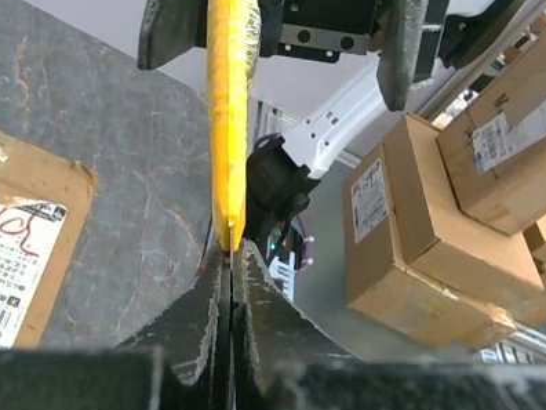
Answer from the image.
how much further back is the point at column 32, row 332 compared to the point at column 185, row 352
(in centimetres)
Answer:
around 25.0 centimetres
I'd like the distance from the camera to the point at column 497, row 352. (in centimetres)
Answer:
around 88.5 centimetres
Between the point at column 156, row 55 and the point at column 188, row 336, what's closest to the camera?
Answer:
the point at column 188, row 336
Is the separation between the point at column 355, row 113 and the camera under 30 centimetres? True or false?
Answer:
false
Guess how far the point at column 305, row 0 is from the lens. (in centimetres)
Answer:
around 24.6 centimetres
Estimate how far the point at column 305, row 0 lies from the point at column 355, row 113 in the physical scene. (in centimetres)
Answer:
around 38.0 centimetres
How far is it from the point at column 185, row 352 over to the point at column 188, row 336 (centimetres)?
Answer:
around 0.8 centimetres
